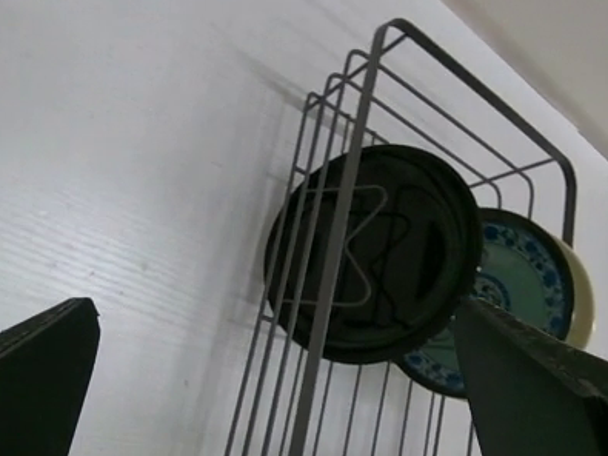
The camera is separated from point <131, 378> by 14.1 inches.
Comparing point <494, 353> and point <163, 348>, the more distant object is point <163, 348>.
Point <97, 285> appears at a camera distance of 13.8 inches.
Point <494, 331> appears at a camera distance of 4.7 inches.
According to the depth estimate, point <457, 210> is 14.6 inches from the camera.
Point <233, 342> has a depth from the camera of 16.0 inches.
